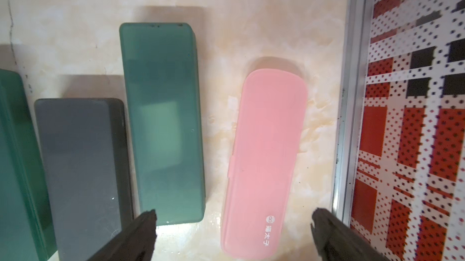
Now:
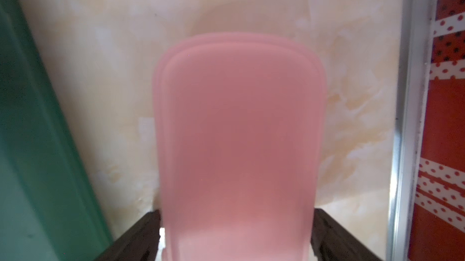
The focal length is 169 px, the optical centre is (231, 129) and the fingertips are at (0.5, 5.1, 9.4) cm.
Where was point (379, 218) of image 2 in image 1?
[328, 165]
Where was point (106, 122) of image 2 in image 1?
[214, 96]
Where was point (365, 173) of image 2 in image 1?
[323, 140]
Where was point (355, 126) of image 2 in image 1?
[319, 116]
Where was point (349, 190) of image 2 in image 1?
[315, 147]
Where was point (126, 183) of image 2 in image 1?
[215, 125]
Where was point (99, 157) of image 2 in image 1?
[207, 111]
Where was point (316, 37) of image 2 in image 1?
[306, 75]
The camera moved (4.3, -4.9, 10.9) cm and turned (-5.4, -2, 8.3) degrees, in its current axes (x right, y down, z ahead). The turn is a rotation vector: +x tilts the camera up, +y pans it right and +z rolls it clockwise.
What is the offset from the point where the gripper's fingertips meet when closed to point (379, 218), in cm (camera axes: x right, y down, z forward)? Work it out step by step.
Match in image 1: (328, 165)
Lens distortion: small
Corrected for the turn = (328, 165) rotated by (5.4, 2, -8.3) degrees = (338, 134)
Parallax in y = 134 - 218 = -84 px
Pixels from centre = 134 - 129 = 5 px
Depth = (focal length * move down - pixels from centre * move ahead) / parallax = (169 * (-4.9) - 5 * 10.9) / (-84) = (-828.1 - 54.5) / (-84) = -882.6 / (-84) = 10.5 cm
Right of the camera: about 9.2 cm
Down from the camera: about 5.2 cm
Offset = (right, down, depth) - fingertips = (9.2, 5.2, 10.5) - (0.5, 5.1, 9.4) = (8.7, 0.1, 1.1) cm
Between the fingers? no
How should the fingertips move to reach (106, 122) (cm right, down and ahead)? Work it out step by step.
Match in image 1: (214, 96)
Lens distortion: small
Corrected for the turn = (214, 96) rotated by (5.4, 2, -8.3) degrees = (214, 82)
Parallax in x = 214 - 106 = 108 px
Pixels from centre = 214 - 231 = -17 px
Depth = (focal length * move right - pixels from centre * move ahead) / parallax = (169 * 4.3 - (-17) * 10.9) / 108 = (726.7 - (-185.3)) / 108 = 912 / 108 = 8.4 cm
Right of the camera = (x - centre x) * depth / focal length = (106 - 231) * 8.4 / 169 = -6.2 cm
Down from the camera = (y - centre y) * depth / focal length = (122 - 129) * 8.4 / 169 = -0.3 cm
Offset = (right, down, depth) - fingertips = (-6.2, -0.3, 8.4) - (0.5, 5.1, 9.4) = (-6.7, -5.4, -1.0) cm
Between the fingers? no
